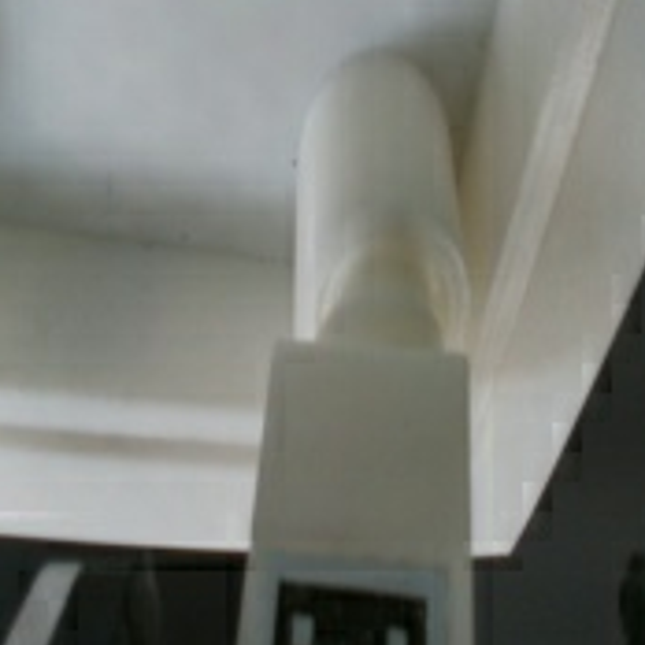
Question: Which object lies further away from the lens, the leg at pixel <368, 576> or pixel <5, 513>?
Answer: pixel <5, 513>

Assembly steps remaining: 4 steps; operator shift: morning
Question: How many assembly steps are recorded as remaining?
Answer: 4 steps

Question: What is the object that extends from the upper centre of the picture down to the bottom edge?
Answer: It is a pale piece resembling a furniture leg, with a rounded upper part and a squared lower part.

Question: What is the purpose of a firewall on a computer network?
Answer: A firewall monitors network traffic and blocks connections that its rules do not permit.

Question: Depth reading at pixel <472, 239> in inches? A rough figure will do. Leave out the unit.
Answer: 5

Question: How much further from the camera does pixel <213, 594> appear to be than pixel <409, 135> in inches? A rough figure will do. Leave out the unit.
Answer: 4

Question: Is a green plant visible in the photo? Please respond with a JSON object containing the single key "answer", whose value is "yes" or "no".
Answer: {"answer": "no"}

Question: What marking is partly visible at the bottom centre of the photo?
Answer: A black and white blocky pattern

